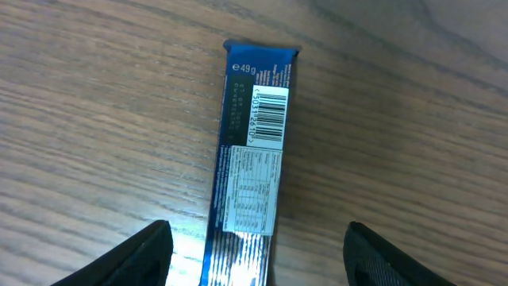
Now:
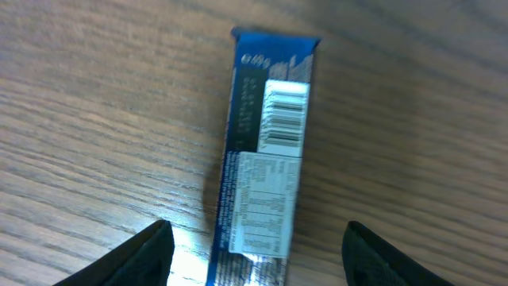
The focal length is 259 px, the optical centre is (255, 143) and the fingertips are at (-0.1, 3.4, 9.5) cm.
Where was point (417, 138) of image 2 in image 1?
[384, 133]
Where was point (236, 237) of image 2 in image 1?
[229, 218]
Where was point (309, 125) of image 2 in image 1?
[290, 123]
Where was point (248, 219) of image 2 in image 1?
[238, 203]
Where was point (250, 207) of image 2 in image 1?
[240, 192]
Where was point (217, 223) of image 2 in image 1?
[213, 206]
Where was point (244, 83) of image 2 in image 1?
[234, 88]
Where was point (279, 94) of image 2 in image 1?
[263, 97]
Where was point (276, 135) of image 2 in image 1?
[262, 131]
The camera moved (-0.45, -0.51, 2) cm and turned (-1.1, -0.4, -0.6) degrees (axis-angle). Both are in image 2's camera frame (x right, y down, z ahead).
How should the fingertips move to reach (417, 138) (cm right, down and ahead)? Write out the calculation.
Same point in image 1: (384, 133)
Lens distortion: small
With the camera's turn undone = (384, 133) rotated by (1.1, 0.4, 0.6) degrees = (387, 129)
Disparity in x = 387 − 417 = -30 px
Pixels from centre = 387 − 255 = 132 px
Depth = (focal length × move right − pixels from centre × move ahead) / disparity = (259 × (-0.45) − 132 × 2) / (-30) = (-116.55 − 264) / (-30) = -380.55 / (-30) = 12.7 cm
Right of the camera = (x − centre x) × depth / focal length = (417 − 255) × 12.7 / 259 = 7.9 cm
Down from the camera = (y − centre y) × depth / focal length = (138 − 143) × 12.7 / 259 = -0.2 cm
From the fingertips = (right, down, depth) − fingertips = (7.9, -0.2, 12.7) − (-0.1, 3.4, 9.5) = (8.0, -3.6, 3.2) cm
Between the fingers? no
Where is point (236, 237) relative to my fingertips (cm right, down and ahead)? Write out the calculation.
Same point in image 1: (229, 218)
Lens distortion: small
With the camera's turn undone = (229, 218) rotated by (1.1, 0.4, 0.6) degrees = (230, 212)
Disparity in y = 212 − 237 = -25 px
Pixels from centre = 212 − 143 = 69 px
Depth = (focal length × move down − pixels from centre × move ahead) / disparity = (259 × (-0.51) − 69 × 2) / (-25) = (-132.09 − 138) / (-25) = -270.09 / (-25) = 10.8 cm
Right of the camera = (x − centre x) × depth / focal length = (236 − 255) × 10.8 / 259 = -0.8 cm
Down from the camera = (y − centre y) × depth / focal length = (237 − 143) × 10.8 / 259 = 3.9 cm
From the fingertips = (right, down, depth) − fingertips = (-0.8, 3.9, 10.8) − (-0.1, 3.4, 9.5) = (-0.7, 0.5, 1.3) cm
Between the fingers? maybe
